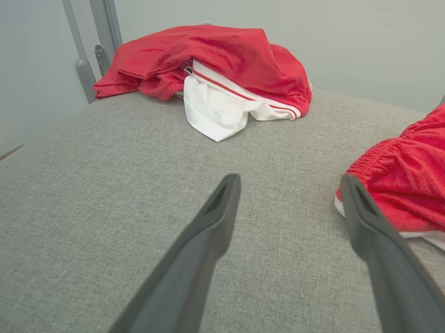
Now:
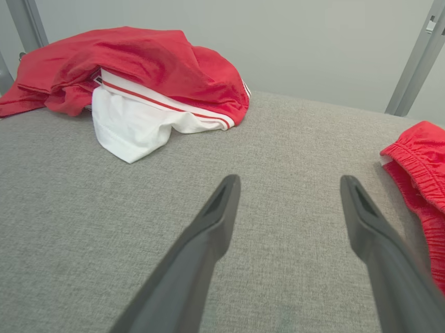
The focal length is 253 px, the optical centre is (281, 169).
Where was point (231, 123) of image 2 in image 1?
[298, 114]
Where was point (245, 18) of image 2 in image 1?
[301, 19]
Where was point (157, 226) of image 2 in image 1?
[246, 194]
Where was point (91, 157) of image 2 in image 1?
[183, 135]
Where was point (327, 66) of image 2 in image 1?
[377, 67]
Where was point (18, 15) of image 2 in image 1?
[96, 11]
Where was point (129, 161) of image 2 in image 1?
[217, 140]
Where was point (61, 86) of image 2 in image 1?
[156, 73]
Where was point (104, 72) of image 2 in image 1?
[195, 63]
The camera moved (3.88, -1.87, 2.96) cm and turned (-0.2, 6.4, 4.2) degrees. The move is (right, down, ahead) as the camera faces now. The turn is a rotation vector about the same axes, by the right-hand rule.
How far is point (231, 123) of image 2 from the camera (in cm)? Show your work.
Same point in image 1: (298, 114)
Lens distortion: small
Without the rotation = (298, 114) rotated by (0.2, -6.4, -4.2) degrees = (266, 113)
Disparity in x = 266 - 231 = 35 px
Pixels from centre = 266 - 281 = -15 px
Depth = (focal length · move right - pixels from centre · move ahead) / disparity = (253 · 3.88 - (-15) · 2.96) / 35 = (981.64 - (-44.4)) / 35 = 1026.04 / 35 = 29.3 cm
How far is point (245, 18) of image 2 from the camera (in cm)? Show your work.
Same point in image 1: (301, 19)
Lens distortion: small
Without the rotation = (301, 19) rotated by (0.2, -6.4, -4.2) degrees = (262, 18)
Disparity in x = 262 - 245 = 17 px
Pixels from centre = 262 - 281 = -19 px
Depth = (focal length · move right - pixels from centre · move ahead) / disparity = (253 · 3.88 - (-19) · 2.96) / 17 = (981.64 - (-56.24)) / 17 = 1037.88 / 17 = 61.1 cm
